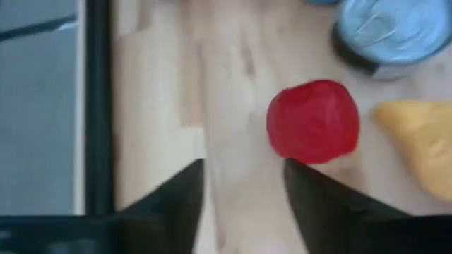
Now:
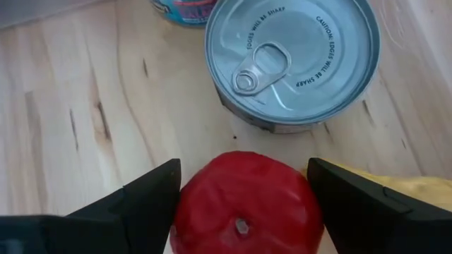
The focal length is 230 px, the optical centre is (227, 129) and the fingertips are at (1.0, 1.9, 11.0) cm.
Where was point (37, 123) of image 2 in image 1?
[204, 61]
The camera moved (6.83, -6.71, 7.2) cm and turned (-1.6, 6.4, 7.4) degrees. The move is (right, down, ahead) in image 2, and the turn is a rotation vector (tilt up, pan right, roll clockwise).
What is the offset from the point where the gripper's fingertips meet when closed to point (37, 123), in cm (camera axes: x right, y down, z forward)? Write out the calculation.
Same point in image 1: (204, 61)
Lens distortion: small
With the camera's turn undone = (204, 61) rotated by (1.6, -6.4, -7.4) degrees = (168, 58)
Shift in x = 168 − 37 = 131 px
Pixels from centre = 168 − 227 = -59 px
Depth = (focal length × move right − pixels from centre × move ahead) ÷ shift = (230 × 6.83 − (-59) × 7.2) ÷ 131 = (1570.9 − (-424.8)) ÷ 131 = 1995.7 ÷ 131 = 15.2 cm
Right of the camera ≈ -12.7 cm
Down from the camera ≈ -0.4 cm
Offset = (right, down, depth) − fingertips = (-12.7, -0.4, 15.2) − (1.0, 1.9, 11.0) = (-13.7, -2.3, 4.2) cm
Between the fingers? no
